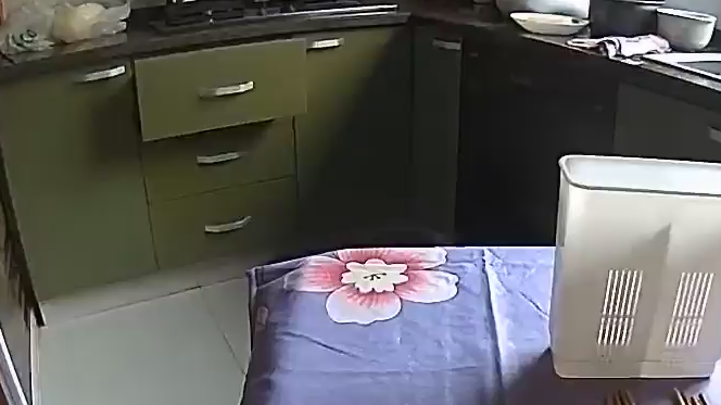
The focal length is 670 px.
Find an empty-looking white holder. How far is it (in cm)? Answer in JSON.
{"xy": [658, 239], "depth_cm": 44.8}
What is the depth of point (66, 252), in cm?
175.7
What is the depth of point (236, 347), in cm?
177.6
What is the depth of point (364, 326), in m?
0.573
